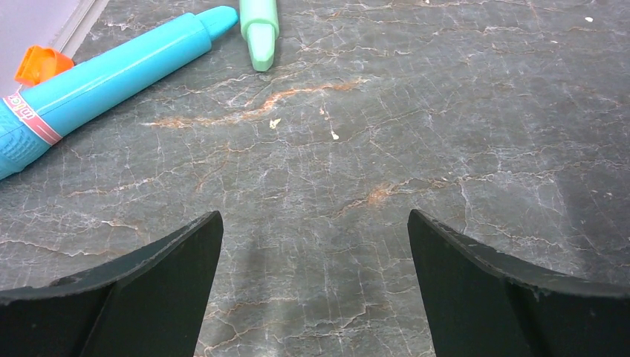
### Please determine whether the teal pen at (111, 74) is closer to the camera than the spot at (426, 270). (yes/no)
no

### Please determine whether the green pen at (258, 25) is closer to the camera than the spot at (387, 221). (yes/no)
no

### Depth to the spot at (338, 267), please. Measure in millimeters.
202 millimeters

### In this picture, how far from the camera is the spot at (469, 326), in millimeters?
90 millimeters

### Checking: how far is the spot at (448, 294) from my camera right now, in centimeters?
10.5 centimeters

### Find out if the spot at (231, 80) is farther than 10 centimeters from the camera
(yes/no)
yes

